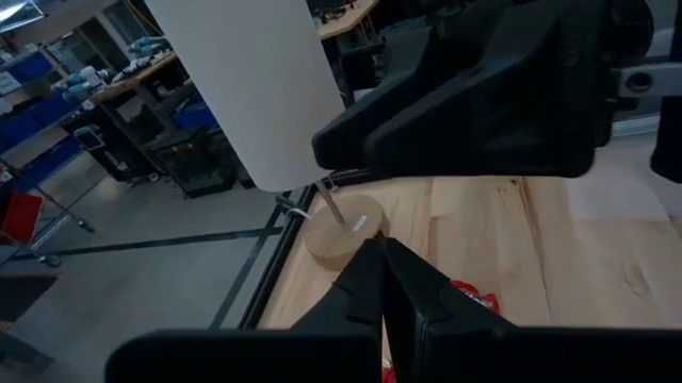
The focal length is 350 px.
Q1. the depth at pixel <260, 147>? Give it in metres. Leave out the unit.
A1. 0.407

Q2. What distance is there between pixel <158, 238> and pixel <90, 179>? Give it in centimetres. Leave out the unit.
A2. 235.5

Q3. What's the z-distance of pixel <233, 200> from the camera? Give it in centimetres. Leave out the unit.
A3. 272.1

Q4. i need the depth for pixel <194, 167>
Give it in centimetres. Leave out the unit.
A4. 286.0

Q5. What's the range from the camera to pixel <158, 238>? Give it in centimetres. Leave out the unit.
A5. 272.2

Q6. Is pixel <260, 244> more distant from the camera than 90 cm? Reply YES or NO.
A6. YES

